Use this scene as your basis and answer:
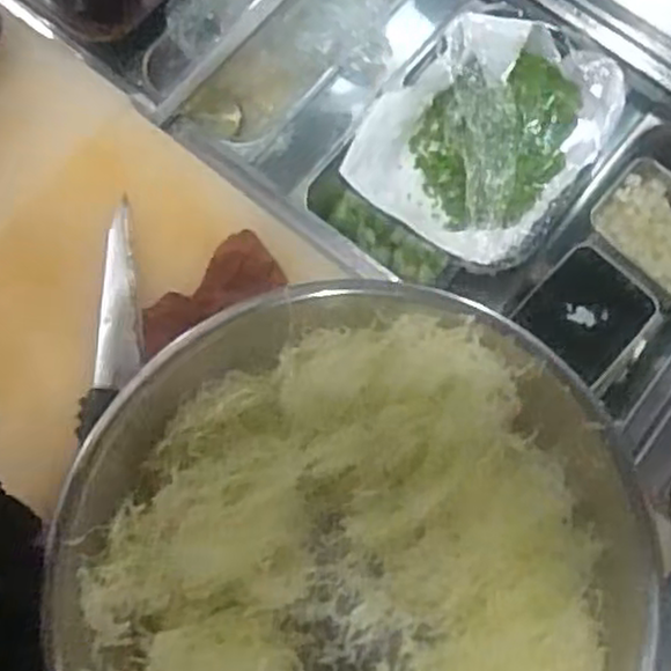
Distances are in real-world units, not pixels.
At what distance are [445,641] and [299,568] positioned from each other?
112mm

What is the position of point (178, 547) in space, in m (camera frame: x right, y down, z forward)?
(-0.100, 0.138, 0.553)

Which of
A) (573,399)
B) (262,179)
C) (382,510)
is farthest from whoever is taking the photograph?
(262,179)

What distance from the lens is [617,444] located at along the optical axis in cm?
53.3

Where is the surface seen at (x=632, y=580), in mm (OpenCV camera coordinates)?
(190, 156, 523)

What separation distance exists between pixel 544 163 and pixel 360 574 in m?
0.394

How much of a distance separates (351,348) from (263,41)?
0.409m

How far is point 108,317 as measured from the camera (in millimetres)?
693

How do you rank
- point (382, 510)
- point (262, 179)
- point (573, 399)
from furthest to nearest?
point (262, 179), point (382, 510), point (573, 399)

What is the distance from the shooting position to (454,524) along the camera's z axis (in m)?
0.578

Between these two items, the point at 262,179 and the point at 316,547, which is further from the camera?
the point at 262,179

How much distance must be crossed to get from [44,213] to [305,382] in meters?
0.319

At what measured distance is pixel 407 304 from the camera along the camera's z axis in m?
0.558

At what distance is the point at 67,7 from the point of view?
2.590 ft

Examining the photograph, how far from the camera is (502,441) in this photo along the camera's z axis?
56.6 centimetres

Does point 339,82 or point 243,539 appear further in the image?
point 339,82

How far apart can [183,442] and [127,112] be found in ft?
1.106

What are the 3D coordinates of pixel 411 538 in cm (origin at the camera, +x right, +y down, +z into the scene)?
(5.5, 14.2, 58.5)

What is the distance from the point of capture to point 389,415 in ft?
1.891

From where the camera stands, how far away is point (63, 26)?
0.788 metres

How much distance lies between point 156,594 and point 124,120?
413mm

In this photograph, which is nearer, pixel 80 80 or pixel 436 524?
pixel 436 524

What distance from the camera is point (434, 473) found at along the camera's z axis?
1.910 ft
